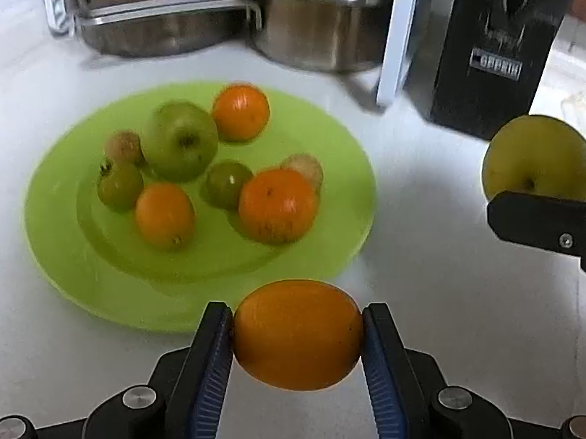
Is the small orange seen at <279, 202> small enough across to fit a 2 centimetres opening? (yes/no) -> no
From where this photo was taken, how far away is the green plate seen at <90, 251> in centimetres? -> 23.1
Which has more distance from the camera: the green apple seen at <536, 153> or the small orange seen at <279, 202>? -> small orange
